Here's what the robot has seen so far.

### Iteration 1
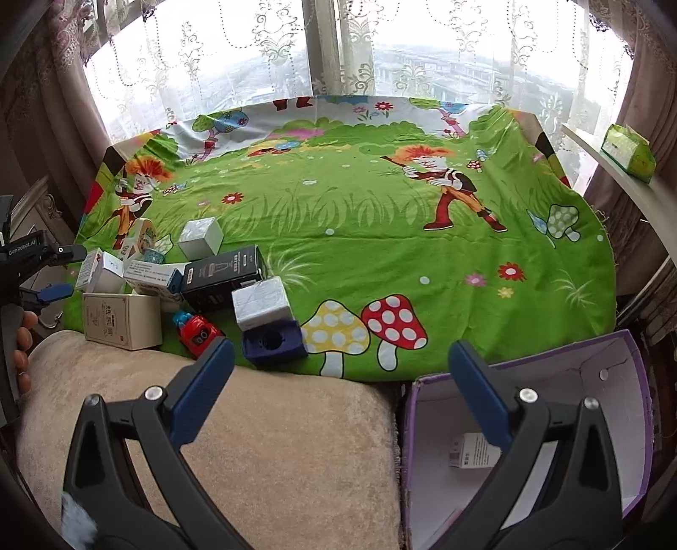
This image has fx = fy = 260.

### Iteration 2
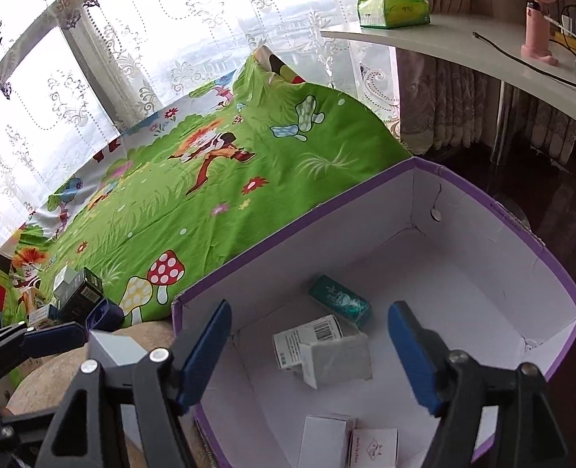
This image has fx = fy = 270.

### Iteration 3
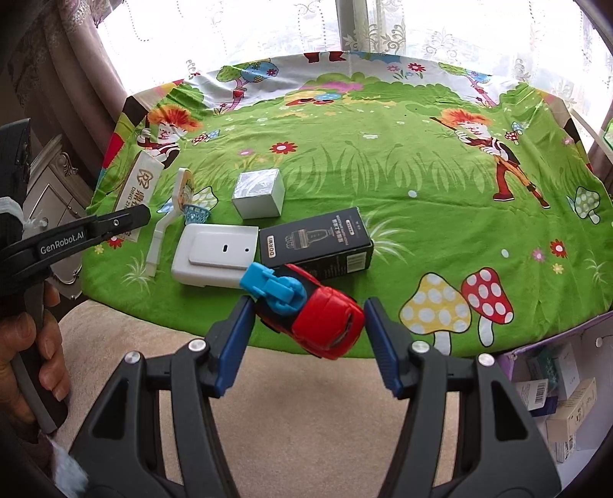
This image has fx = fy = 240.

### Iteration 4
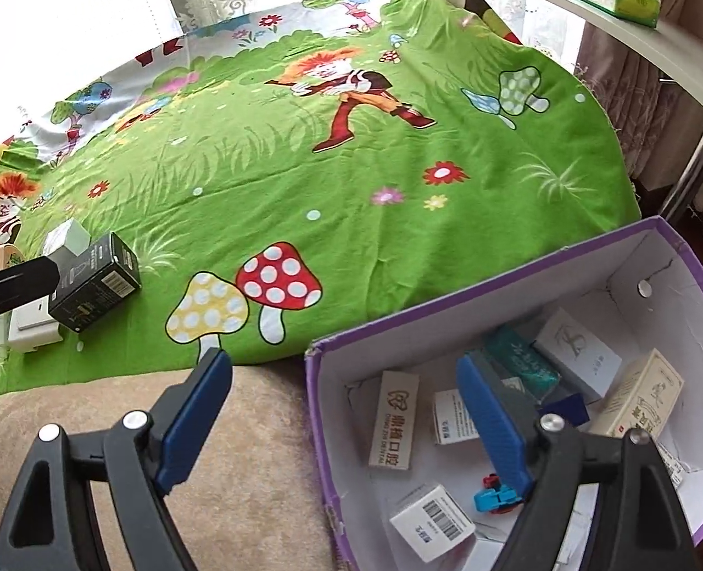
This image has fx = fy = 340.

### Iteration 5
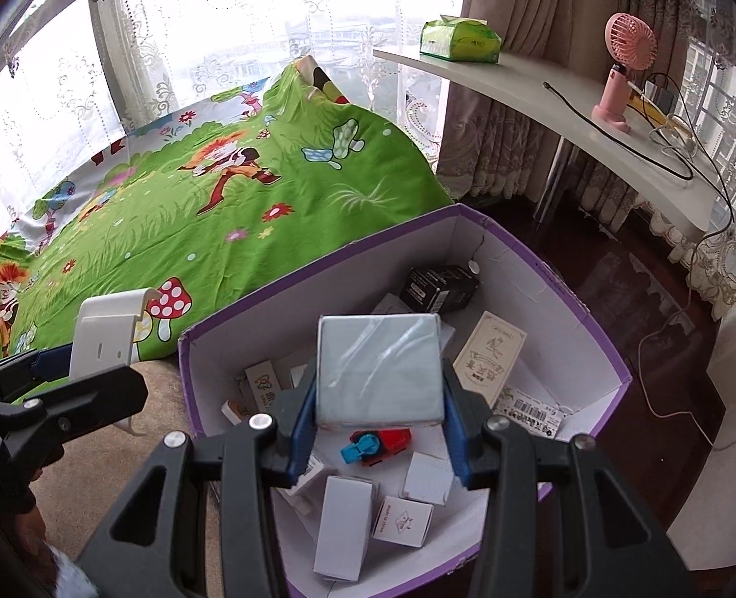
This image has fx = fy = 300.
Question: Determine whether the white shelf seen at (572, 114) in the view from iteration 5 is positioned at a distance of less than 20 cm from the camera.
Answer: No

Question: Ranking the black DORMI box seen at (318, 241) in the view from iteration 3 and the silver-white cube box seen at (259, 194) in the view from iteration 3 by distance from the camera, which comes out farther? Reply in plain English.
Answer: the silver-white cube box

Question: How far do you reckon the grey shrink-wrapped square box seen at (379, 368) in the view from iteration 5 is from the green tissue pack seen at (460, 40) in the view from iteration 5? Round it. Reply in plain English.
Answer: I'd say 56 cm.

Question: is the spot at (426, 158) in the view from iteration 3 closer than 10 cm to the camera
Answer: No

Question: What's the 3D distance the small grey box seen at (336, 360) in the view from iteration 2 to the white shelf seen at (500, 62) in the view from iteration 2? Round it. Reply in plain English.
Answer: ~41 cm

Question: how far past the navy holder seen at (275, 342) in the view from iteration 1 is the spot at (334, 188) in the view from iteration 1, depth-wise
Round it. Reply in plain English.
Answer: Looks like 17 cm.

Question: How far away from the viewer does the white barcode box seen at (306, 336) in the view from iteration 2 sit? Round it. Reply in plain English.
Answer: I'd say 25 cm.

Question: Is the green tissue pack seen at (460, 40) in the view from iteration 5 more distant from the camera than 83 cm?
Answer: No

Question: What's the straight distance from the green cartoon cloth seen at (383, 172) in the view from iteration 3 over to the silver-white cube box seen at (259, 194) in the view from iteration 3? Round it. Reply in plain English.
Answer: I'd say 15 cm.

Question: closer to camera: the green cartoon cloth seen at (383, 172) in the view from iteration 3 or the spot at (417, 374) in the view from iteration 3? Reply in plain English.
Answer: the spot at (417, 374) in the view from iteration 3

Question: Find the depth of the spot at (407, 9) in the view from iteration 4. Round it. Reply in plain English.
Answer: I'd say 37 cm.

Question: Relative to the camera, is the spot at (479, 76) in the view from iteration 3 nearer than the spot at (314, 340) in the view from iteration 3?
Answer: No

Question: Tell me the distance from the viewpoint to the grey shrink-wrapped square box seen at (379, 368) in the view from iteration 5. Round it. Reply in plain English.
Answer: Its depth is about 10 cm.

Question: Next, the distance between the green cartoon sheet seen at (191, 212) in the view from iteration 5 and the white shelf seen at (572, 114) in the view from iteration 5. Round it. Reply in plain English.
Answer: Roughly 52 cm in a straight line.

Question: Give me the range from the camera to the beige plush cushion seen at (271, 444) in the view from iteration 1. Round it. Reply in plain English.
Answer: About 12 cm.

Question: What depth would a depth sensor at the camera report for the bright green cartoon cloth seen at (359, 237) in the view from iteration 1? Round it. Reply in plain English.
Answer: Somewhere near 30 cm.

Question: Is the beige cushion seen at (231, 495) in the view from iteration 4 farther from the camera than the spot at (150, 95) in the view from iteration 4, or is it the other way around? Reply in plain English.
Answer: the spot at (150, 95) in the view from iteration 4

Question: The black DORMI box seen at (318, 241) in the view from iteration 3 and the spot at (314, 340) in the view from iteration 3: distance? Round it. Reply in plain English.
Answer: Roughly 9 cm.

